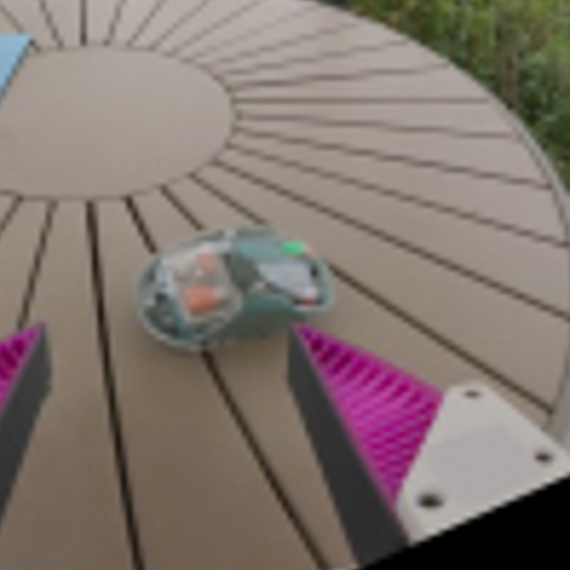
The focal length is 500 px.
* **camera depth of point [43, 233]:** 27 cm
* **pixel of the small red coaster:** not found
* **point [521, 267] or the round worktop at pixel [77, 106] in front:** point [521, 267]
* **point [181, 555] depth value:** 17 cm
